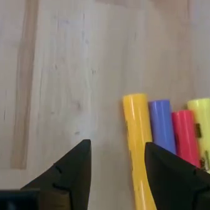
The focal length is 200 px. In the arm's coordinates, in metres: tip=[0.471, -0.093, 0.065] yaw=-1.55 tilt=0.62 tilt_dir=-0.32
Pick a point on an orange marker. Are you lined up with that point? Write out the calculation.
Orange marker: at (137, 144)
Going straight down, the gripper lands at: (101, 153)
Offset right in the image ≈ 0.022 m
Offset up in the image ≈ 0.006 m
Image right, in the arm's axes = (cos(yaw), sin(yaw)) = (cos(-1.55), sin(-1.55)) = (0.021, -1.000)
Image up, in the arm's axes = (-sin(yaw), cos(yaw)) = (1.000, 0.021)
Move = offset right × image right + offset up × image up = 0.022 × (0.021, -1.000) + 0.006 × (1.000, 0.021) = (0.006, -0.022) m
Goal = tip + move = (0.471, -0.093) + (0.006, -0.022) = (0.477, -0.115) m
Distance to move = √(0.006² + (-0.022)²) = 0.023 m
Lined up (within 0.02 m)? 0.023 ≥ 0.02, so no
